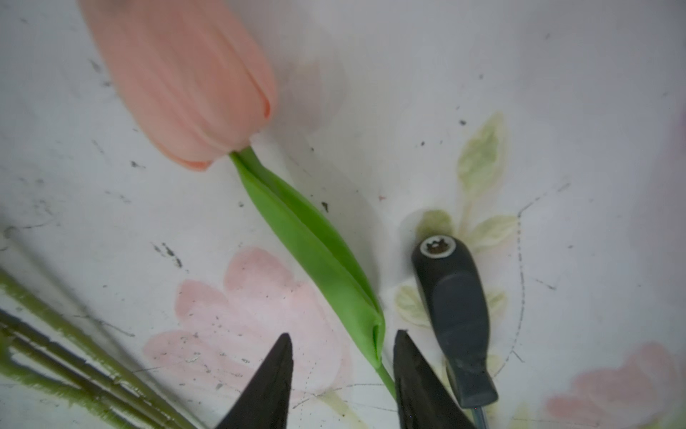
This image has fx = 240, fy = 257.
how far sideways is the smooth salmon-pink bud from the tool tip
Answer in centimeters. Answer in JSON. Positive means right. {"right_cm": -3.3}
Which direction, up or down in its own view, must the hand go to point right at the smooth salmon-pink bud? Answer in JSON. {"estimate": "up"}
